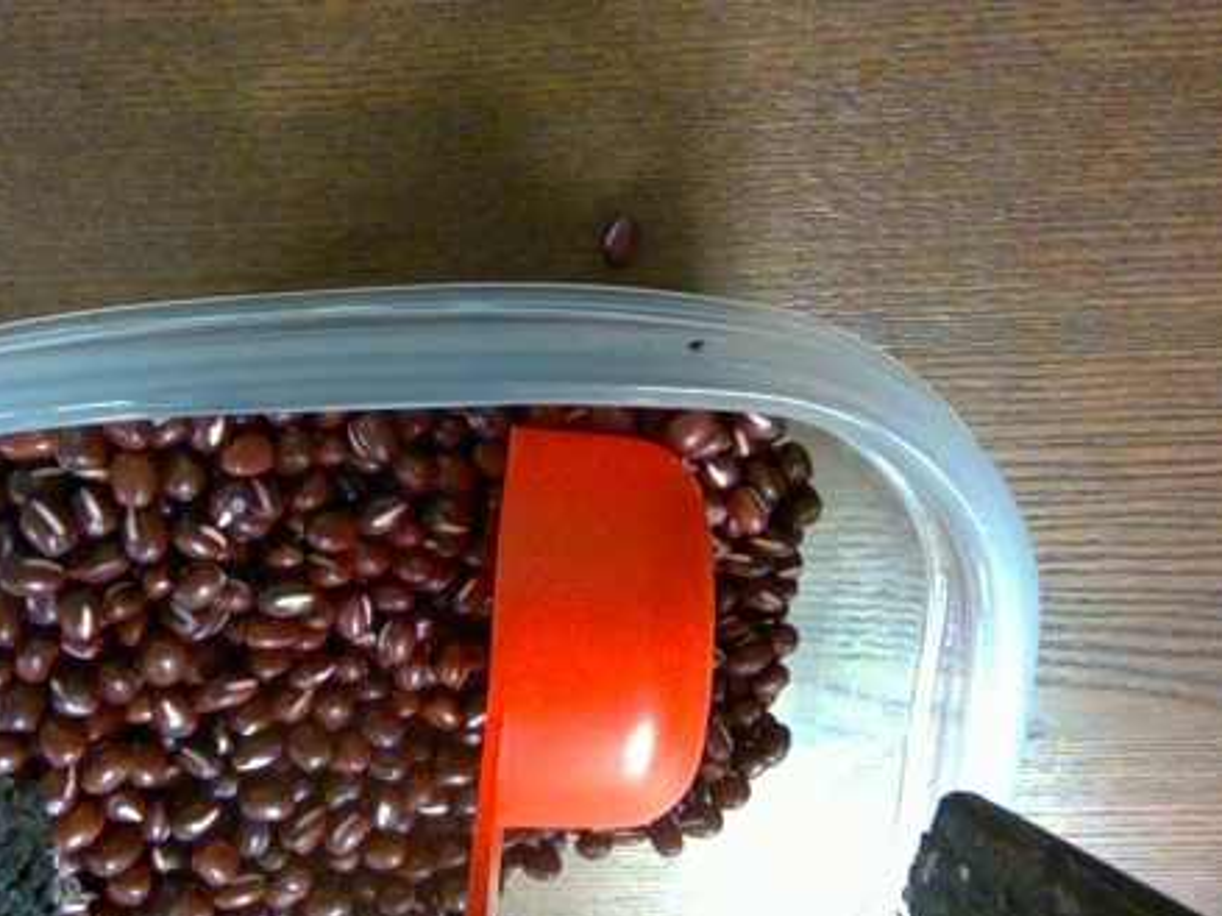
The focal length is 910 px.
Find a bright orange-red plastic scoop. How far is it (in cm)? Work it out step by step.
Position in the image: (585, 641)
Endpoints: (487, 713), (705, 733)
Apparent size = √((705 - 487)² + (733 - 713)²) = 219 px
Physical size ≈ 2.9 cm
Depth = focal length × physical size / apparent size = 910 × 2.9 / 219 = 12.1 cm
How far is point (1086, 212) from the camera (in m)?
0.158
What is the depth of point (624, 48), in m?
0.150
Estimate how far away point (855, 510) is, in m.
0.180
